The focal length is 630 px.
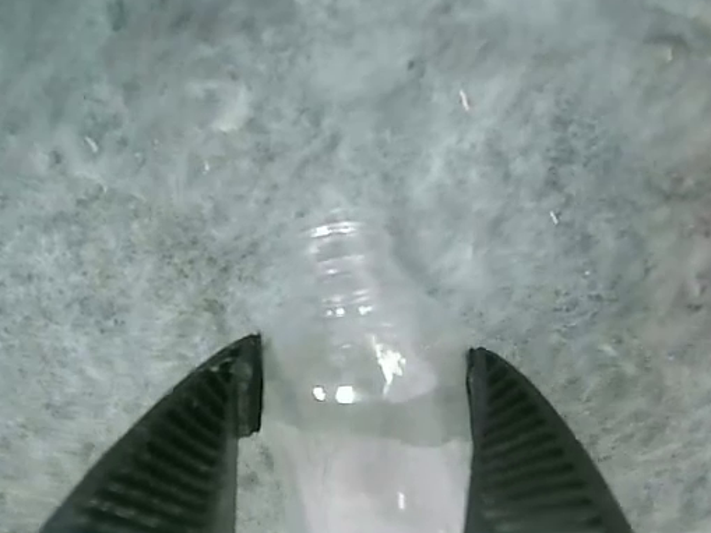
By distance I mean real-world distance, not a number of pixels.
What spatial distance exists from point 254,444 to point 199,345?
0.087 feet

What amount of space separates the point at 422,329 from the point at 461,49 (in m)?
0.059

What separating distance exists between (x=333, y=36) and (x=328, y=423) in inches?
3.29

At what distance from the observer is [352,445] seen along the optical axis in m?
0.147

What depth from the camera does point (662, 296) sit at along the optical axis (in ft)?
0.482

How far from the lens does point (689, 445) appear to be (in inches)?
6.50

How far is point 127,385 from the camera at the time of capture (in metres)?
0.148

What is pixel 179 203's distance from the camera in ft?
0.431

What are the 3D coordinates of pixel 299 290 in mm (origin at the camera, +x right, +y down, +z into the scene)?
(-12, 5, 140)

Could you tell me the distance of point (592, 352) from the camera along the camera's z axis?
5.99 inches

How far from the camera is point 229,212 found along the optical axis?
13.2 cm

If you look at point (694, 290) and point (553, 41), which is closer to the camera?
point (553, 41)

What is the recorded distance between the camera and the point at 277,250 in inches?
5.35

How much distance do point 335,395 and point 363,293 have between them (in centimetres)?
2.4

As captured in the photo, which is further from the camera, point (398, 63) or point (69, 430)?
point (69, 430)

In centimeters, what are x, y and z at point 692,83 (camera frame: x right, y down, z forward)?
(6.9, -3.8, 12.8)

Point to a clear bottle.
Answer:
(354, 394)

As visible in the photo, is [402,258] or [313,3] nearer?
[313,3]
